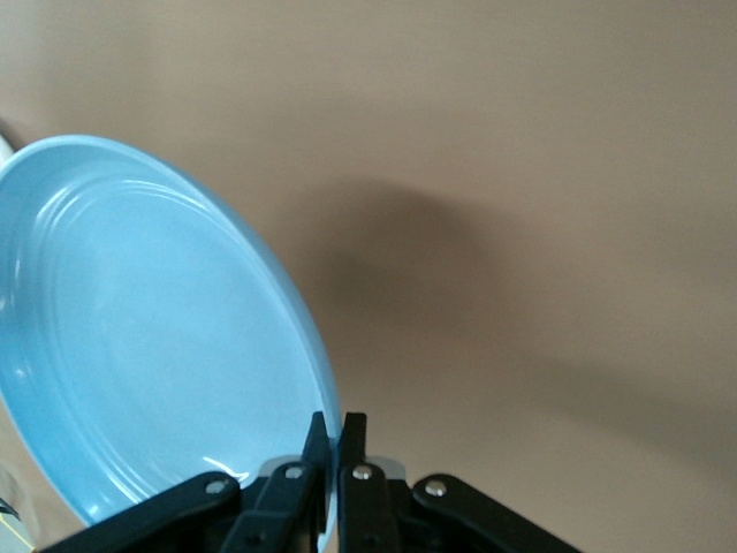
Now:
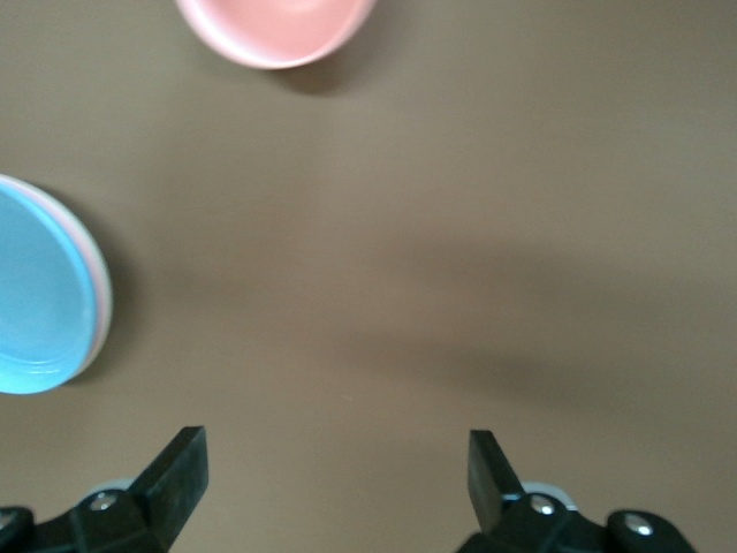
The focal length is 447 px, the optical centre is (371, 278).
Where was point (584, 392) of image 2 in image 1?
[437, 383]
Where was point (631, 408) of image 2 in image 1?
[504, 420]
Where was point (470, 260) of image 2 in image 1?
[286, 188]
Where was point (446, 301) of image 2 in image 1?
[270, 239]
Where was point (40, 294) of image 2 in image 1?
out of view
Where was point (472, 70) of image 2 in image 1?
out of view
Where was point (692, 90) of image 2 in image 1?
out of view
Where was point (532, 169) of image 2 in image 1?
[337, 55]
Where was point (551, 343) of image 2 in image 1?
[388, 308]
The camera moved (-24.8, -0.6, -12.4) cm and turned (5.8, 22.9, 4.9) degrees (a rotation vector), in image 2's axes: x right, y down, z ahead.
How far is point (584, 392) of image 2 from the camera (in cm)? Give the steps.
In image 1: (437, 383)
Lens distortion: small
Corrected for the turn = (437, 383) rotated by (-5.8, -22.9, -4.9) degrees = (266, 437)
Parallax in x = 266 - 584 = -318 px
Pixels from centre = 266 - 371 = -105 px
Depth = (focal length * move right - pixels from centre * move ahead) / parallax = (447 * (-24.8) - (-105) * (-12.4)) / (-318) = (-11085.6 - 1302) / (-318) = -12387.6 / (-318) = 39.0 cm
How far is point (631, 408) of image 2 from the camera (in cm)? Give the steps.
In image 1: (504, 420)
Lens distortion: small
Corrected for the turn = (504, 420) rotated by (-5.8, -22.9, -4.9) degrees = (336, 461)
Parallax in x = 336 - 631 = -295 px
Pixels from centre = 336 - 371 = -35 px
Depth = (focal length * move right - pixels from centre * move ahead) / parallax = (447 * (-24.8) - (-35) * (-12.4)) / (-295) = (-11085.6 - 434) / (-295) = -11519.6 / (-295) = 39.0 cm
